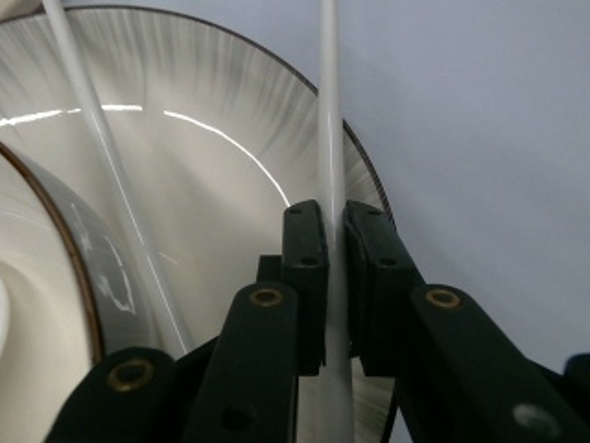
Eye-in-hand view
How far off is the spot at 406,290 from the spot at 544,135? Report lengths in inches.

4.4

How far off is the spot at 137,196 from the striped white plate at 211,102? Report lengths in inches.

1.6

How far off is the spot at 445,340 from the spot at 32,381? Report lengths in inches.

4.4

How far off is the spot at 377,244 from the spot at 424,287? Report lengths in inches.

0.5

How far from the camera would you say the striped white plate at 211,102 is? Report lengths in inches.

5.3

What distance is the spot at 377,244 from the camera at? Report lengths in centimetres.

8.3

